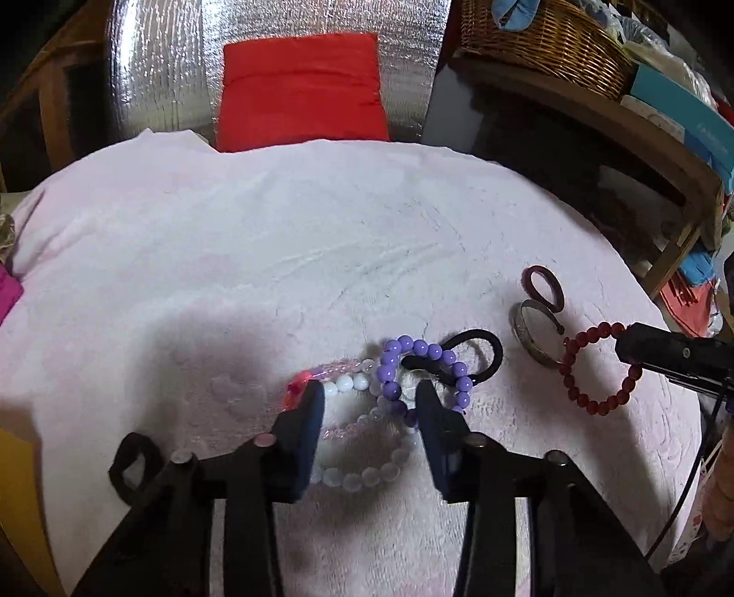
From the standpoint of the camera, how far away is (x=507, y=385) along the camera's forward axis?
0.15 metres

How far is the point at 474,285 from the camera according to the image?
208 mm

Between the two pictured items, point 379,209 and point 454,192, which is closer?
point 379,209

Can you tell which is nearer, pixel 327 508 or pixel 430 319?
pixel 327 508

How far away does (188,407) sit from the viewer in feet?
0.41

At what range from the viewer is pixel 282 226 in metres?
0.23

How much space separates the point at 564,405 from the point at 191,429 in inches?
8.97

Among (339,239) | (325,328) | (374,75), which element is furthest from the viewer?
(374,75)

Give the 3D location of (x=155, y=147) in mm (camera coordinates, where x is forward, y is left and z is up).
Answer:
(301, 345, 274)

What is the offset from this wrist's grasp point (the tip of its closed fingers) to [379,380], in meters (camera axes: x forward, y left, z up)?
(0.006, -0.007, 0.003)

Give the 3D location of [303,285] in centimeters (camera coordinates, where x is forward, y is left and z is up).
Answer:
(18.7, 4.3, 2.0)

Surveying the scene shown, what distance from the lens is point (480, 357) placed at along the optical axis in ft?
0.54

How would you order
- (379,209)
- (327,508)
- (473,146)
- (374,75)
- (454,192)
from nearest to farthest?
(327,508), (379,209), (454,192), (374,75), (473,146)

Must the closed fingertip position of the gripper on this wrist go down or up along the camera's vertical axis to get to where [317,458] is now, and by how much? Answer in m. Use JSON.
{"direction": "down", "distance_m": 0.032}

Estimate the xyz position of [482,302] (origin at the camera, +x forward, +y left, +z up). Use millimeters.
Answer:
(197, -86, 10)

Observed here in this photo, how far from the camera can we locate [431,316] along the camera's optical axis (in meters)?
0.18

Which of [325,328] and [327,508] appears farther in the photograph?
[325,328]

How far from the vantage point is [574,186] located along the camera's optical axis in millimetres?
576

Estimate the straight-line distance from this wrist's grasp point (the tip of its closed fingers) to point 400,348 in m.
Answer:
0.03

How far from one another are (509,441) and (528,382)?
0.147 feet

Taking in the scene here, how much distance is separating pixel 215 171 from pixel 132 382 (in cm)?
33.2

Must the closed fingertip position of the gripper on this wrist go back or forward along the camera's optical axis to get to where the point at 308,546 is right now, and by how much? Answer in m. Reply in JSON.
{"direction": "back", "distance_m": 0.039}

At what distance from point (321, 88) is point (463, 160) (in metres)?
0.36

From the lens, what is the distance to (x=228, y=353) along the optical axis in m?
0.15

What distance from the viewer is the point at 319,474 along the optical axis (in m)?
0.11

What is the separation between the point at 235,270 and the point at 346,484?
16.3 cm

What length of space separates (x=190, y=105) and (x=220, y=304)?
2.603 ft
